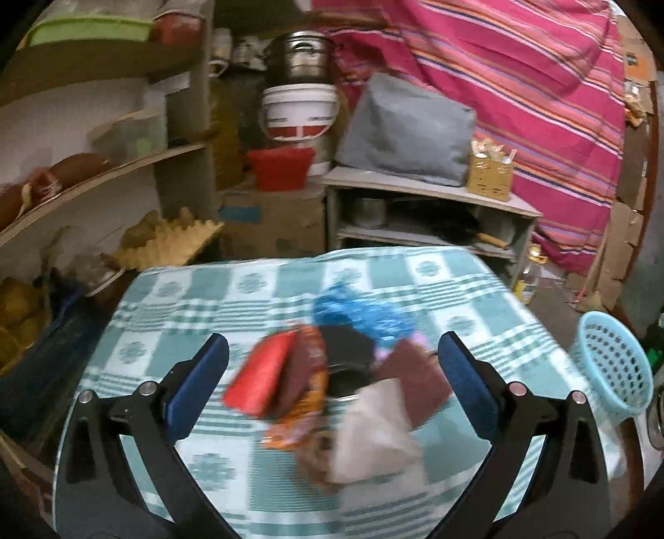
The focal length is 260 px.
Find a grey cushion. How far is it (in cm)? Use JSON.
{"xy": [405, 133], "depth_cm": 74.4}
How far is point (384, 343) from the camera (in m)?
0.291
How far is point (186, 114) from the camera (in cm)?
57.8
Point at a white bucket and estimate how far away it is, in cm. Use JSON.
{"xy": [299, 112], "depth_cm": 81.2}
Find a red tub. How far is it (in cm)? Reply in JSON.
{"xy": [280, 168], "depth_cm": 73.8}
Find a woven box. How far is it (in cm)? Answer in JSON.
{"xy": [490, 180], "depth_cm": 69.5}
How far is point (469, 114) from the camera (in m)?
0.656
